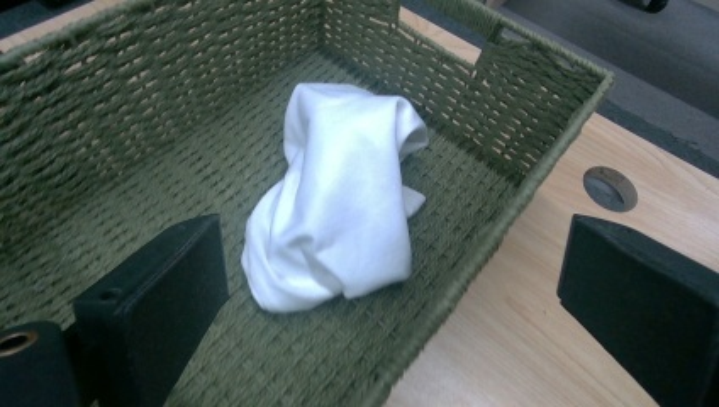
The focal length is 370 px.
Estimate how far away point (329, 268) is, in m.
0.225
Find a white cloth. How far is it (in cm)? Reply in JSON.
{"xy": [339, 204], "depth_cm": 22.9}
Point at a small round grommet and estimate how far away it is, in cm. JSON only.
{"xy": [609, 189], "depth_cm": 33.8}
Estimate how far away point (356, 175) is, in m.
0.235
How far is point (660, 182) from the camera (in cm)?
34.4
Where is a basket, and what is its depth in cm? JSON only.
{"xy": [102, 111], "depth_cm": 24.7}
